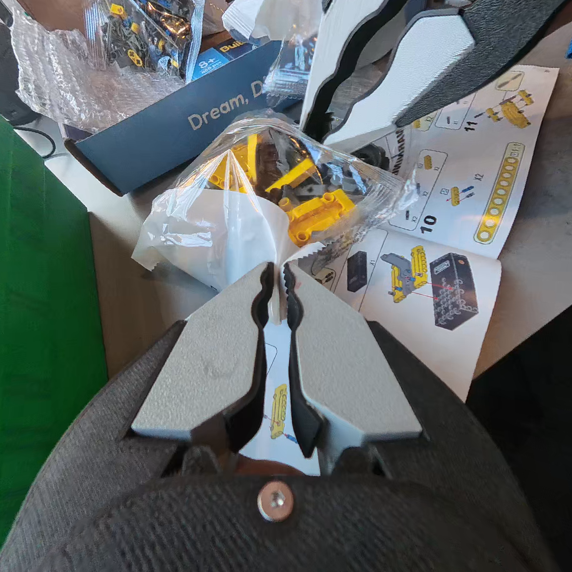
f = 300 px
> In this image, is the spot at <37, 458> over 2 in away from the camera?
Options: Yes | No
Yes
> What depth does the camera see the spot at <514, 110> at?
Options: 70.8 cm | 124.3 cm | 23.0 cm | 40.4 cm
23.0 cm
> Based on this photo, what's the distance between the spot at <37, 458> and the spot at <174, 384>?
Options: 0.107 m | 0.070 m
0.107 m
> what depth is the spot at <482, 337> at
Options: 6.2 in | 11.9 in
6.2 in
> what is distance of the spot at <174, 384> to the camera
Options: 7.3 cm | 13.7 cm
7.3 cm
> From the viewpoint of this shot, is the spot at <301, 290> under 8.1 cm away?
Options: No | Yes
No
